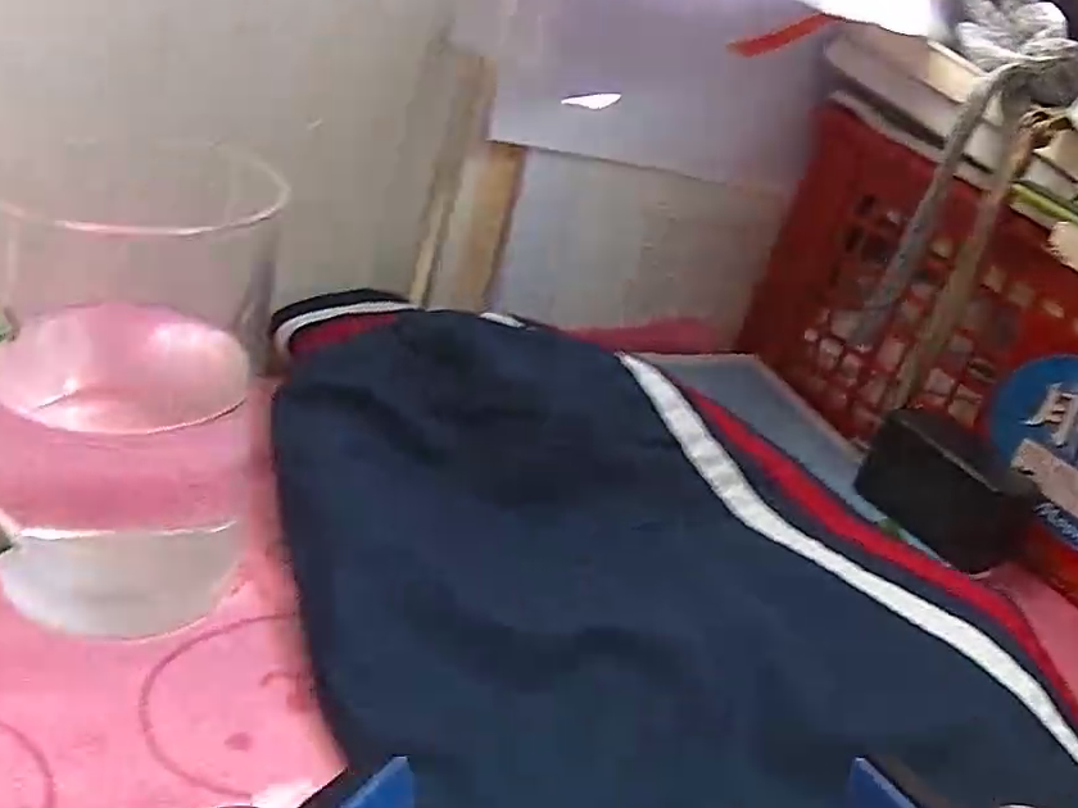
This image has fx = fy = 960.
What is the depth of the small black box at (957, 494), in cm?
39.1
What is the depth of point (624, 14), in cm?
32.6
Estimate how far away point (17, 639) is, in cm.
18.5
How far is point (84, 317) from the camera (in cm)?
15.9
